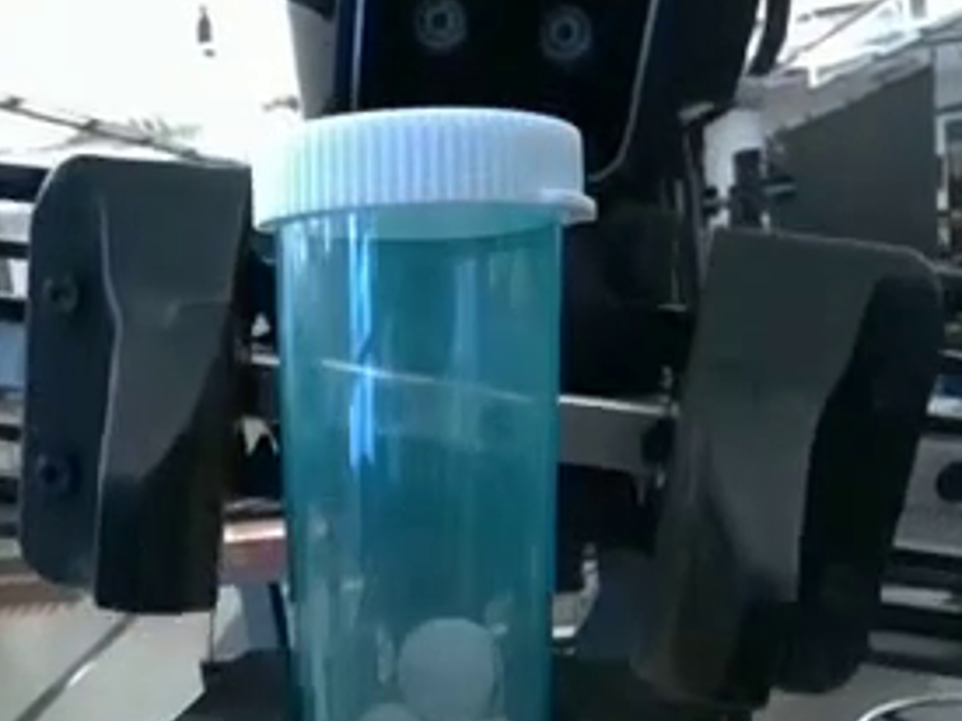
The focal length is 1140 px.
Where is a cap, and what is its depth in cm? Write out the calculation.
Location: (365, 159)
Edge pixels: (252, 171), (581, 163)
Apparent size = sqrt((581 - 252)**2 + (171 - 163)**2) = 329 px
True size ~ 2.6 cm
Distance = focal length * true size / apparent size = 1140 * 2.6 / 329 = 9.0 cm
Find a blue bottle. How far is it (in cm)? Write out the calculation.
Location: (418, 204)
Edge pixels: (288, 524), (553, 505)
Apparent size = sqrt((553 - 288)**2 + (524 - 505)**2) = 266 px
True size ~ 2.1 cm
Distance = focal length * true size / apparent size = 1140 * 2.1 / 266 = 9.0 cm
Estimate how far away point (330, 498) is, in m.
0.090
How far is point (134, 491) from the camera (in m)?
0.131
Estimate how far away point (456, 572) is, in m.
0.089
